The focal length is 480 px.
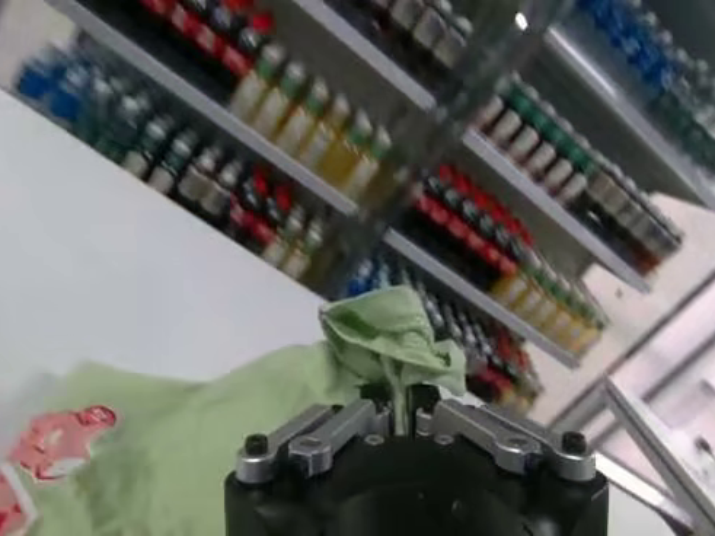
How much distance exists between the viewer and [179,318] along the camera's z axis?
394 millimetres

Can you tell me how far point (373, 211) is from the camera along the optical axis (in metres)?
1.294

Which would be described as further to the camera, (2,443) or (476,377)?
(476,377)

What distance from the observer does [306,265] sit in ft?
4.736

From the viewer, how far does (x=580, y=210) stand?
150.6 cm

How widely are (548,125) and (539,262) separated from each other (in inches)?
16.68

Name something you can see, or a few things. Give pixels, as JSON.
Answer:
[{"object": "shirt", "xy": [392, 334]}]

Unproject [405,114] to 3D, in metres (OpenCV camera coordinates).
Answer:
(0.157, -0.499, 1.556)

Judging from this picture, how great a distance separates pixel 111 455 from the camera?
26.5 cm

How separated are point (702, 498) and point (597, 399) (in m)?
0.429

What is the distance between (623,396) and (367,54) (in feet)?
4.012

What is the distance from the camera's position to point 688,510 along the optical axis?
3.641 feet

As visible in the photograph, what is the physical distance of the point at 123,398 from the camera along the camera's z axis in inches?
11.82

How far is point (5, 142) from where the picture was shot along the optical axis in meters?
0.428

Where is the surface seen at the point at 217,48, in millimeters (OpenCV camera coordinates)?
(-344, -540, 1191)

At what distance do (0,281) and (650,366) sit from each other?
9.457 feet

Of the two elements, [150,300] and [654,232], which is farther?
[654,232]

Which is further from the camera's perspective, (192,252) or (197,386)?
(192,252)
